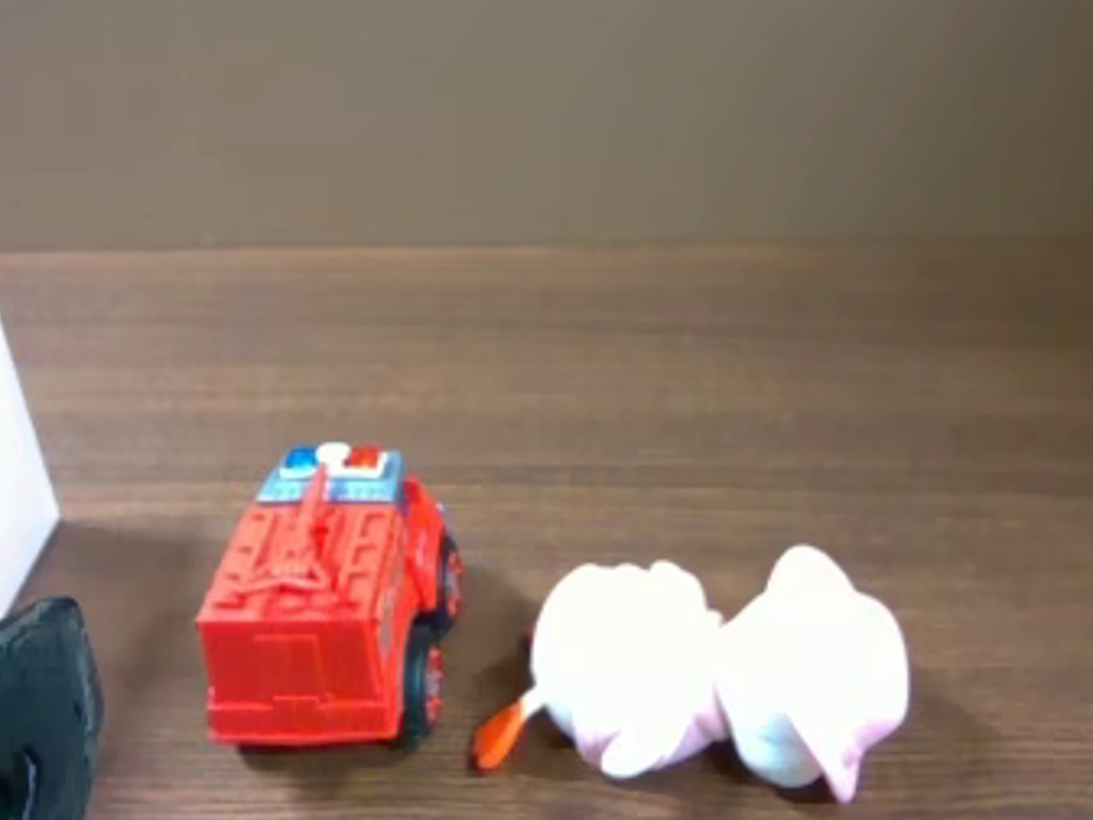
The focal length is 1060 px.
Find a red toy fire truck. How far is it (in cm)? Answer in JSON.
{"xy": [336, 584], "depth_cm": 27.8}
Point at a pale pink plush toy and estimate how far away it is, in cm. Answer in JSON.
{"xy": [661, 678], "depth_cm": 29.0}
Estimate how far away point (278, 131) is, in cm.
61.3
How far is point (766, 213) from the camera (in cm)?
64.7
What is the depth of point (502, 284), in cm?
59.6
